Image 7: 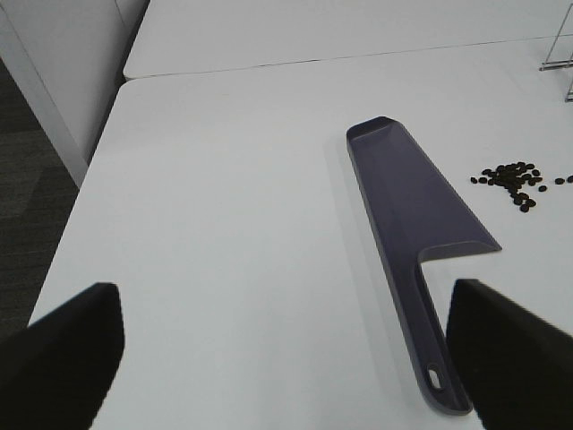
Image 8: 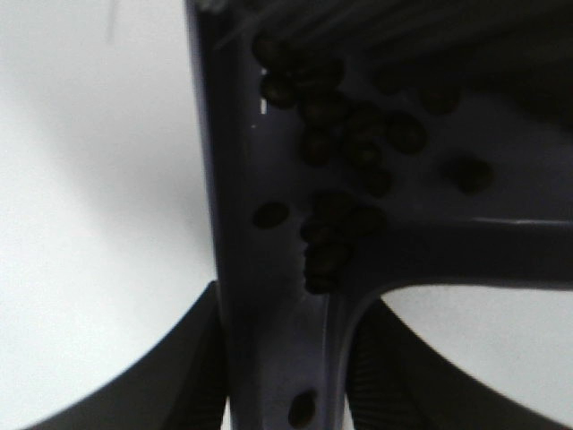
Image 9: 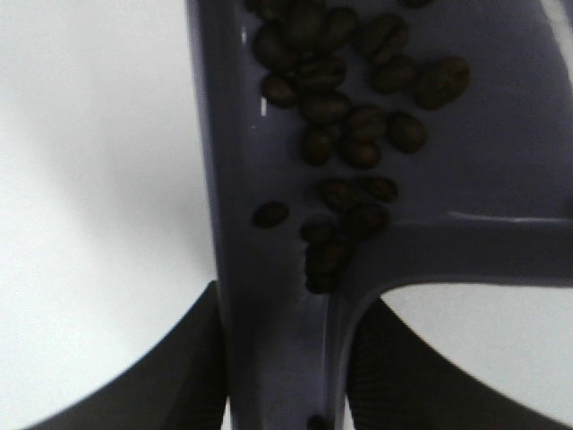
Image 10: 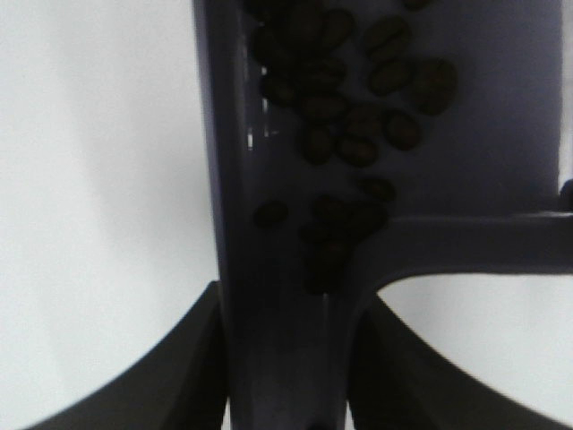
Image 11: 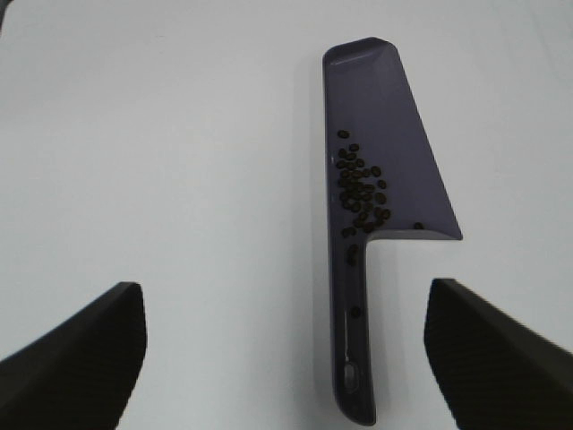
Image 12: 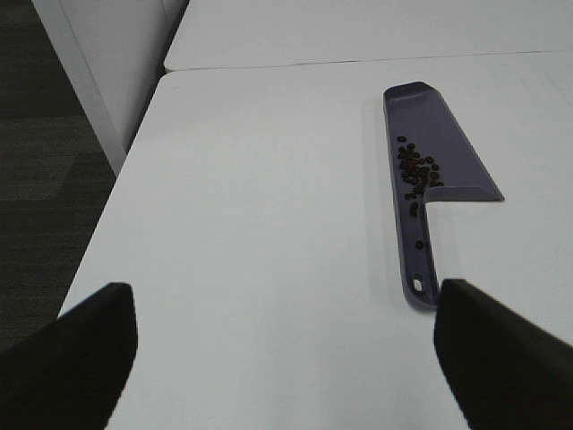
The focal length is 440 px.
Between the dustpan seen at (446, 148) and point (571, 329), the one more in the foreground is point (571, 329).
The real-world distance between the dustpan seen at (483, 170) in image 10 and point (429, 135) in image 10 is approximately 1.7 cm.
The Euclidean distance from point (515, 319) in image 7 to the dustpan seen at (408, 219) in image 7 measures 38.8 cm.
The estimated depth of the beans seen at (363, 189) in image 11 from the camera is 42.2 cm.
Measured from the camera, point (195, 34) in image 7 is 82.6 cm away.
